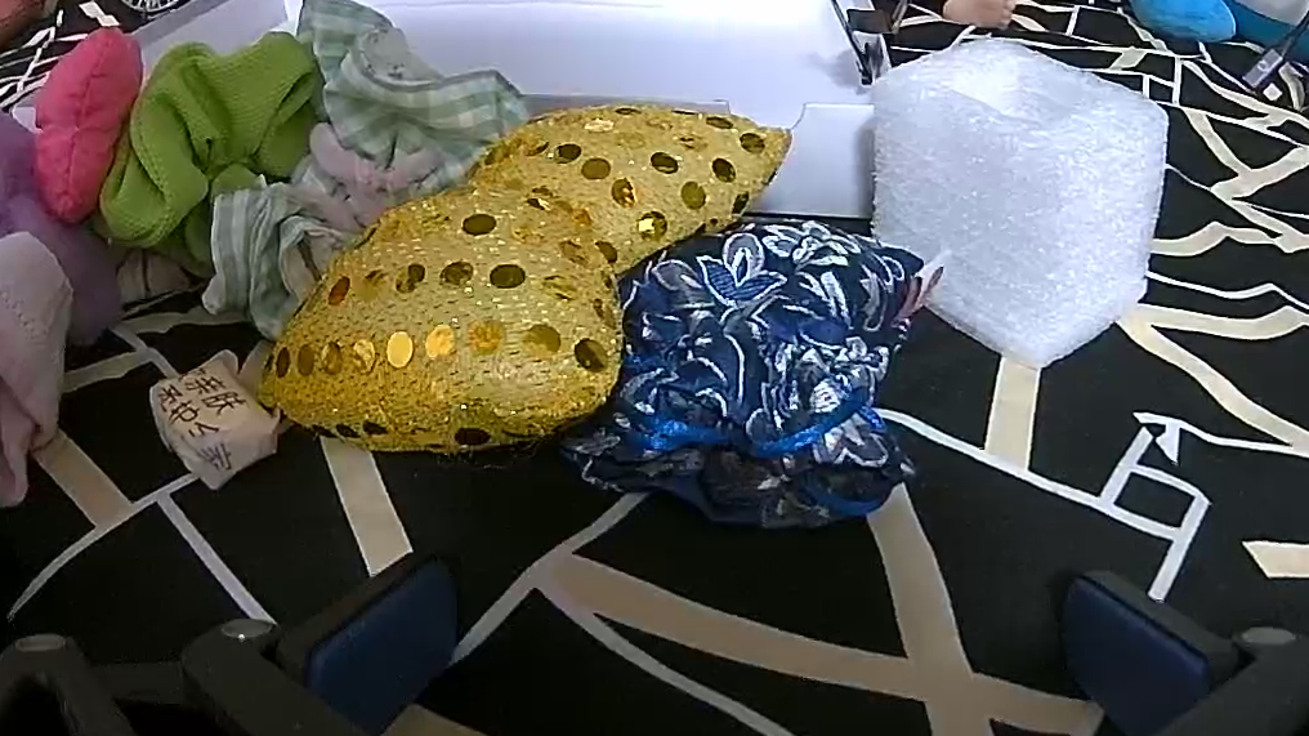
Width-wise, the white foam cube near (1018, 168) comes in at 7 cm.
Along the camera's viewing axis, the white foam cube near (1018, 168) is 21 cm out.
